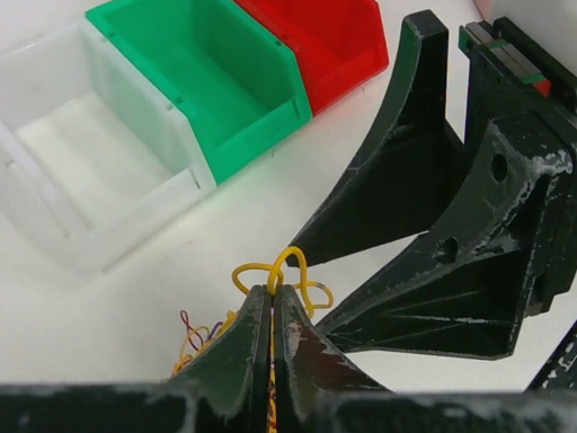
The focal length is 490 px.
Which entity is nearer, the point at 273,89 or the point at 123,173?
the point at 123,173

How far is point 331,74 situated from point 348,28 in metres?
0.082

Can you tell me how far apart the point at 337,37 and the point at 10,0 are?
1.151 feet

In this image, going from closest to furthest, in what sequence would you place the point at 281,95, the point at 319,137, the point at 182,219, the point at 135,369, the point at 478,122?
the point at 478,122 < the point at 135,369 < the point at 182,219 < the point at 281,95 < the point at 319,137

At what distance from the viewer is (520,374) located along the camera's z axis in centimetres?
41.3

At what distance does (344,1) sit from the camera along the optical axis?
50.8 centimetres

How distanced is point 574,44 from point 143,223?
12.58 inches

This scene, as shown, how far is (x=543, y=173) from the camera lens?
0.395 feet

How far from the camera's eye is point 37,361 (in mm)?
349

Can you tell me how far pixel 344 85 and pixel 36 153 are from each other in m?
0.294

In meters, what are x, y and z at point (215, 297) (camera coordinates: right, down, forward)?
(-0.060, 0.066, 0.396)

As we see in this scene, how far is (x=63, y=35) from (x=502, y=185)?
15.42 inches

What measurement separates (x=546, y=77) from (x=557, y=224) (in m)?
0.044

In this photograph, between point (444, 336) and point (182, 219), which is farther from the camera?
point (182, 219)

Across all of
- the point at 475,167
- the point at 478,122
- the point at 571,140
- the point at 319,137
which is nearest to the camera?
the point at 571,140

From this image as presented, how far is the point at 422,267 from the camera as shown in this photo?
0.528ft

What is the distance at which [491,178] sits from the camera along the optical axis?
13.5cm

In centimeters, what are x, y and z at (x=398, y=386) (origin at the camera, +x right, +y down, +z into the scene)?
(8.8, 13.7, 38.9)

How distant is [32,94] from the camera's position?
421 millimetres

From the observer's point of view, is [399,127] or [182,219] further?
[182,219]

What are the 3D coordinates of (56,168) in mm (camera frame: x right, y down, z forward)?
(-205, -42, 425)

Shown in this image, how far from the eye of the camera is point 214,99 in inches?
19.43

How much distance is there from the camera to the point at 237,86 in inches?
19.92
